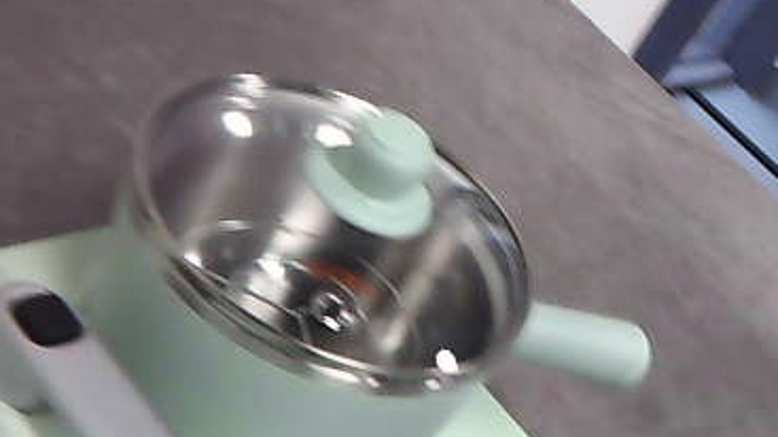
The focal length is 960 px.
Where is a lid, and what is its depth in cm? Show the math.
Location: (308, 219)
Edges: (134, 184), (526, 285)
Apparent span = sqrt((526 - 134)**2 + (285 - 184)**2) = 405 px
Physical span ~ 15.1 cm
Distance = focal length * physical span / apparent span = 960 * 15.1 / 405 = 35.8 cm
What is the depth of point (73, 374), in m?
0.29
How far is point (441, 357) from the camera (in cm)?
34.7
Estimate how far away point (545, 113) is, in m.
0.84
